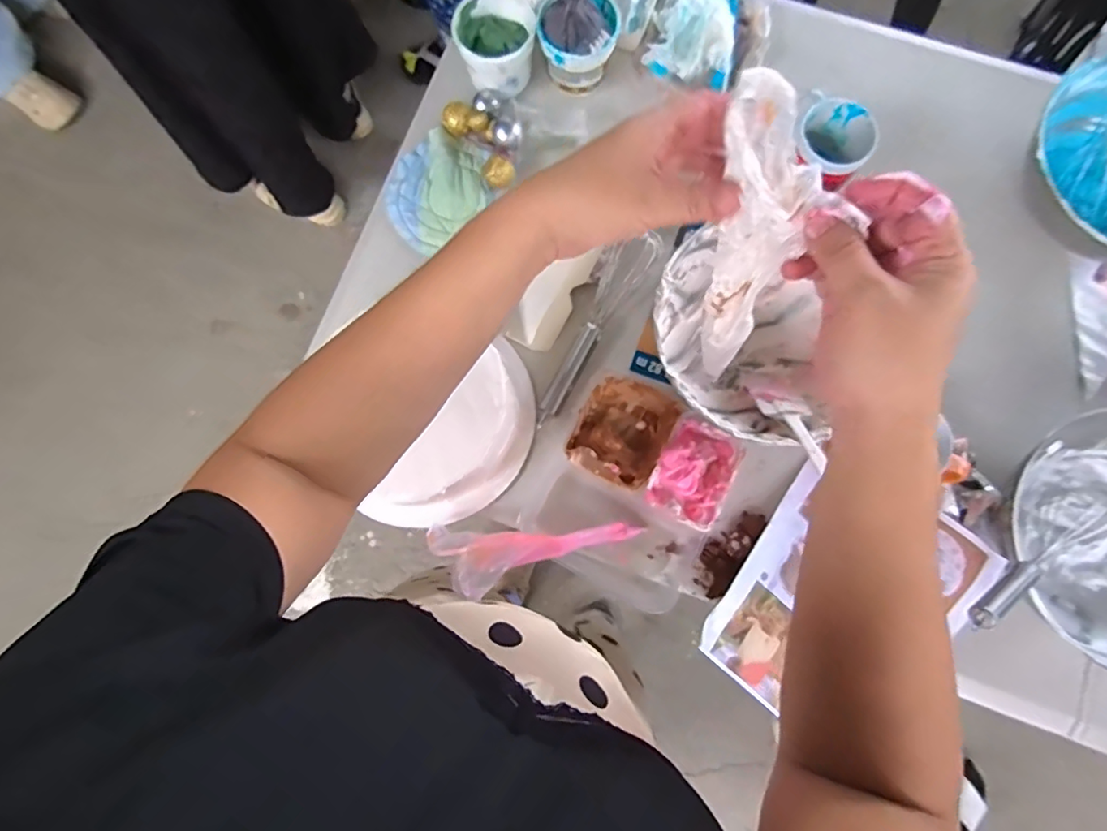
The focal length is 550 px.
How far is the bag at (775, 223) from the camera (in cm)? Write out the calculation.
Endpoints: (756, 66), (718, 377)
Real size ≈ 18.6 cm
Size in the image = √((756 - 718)² + (377 - 66)²) = 313 px
Depth = focal length × real size / size in the image = 550 × 18.6 / 313 = 32.7 cm
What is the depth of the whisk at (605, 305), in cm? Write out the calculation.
Endpoints: (657, 233), (536, 420)
Real size ≈ 24.9 cm
Size in the image = √((657 - 536)² + (420 - 233)²) = 223 px
Depth = focal length × real size / size in the image = 550 × 24.9 / 223 = 61.4 cm
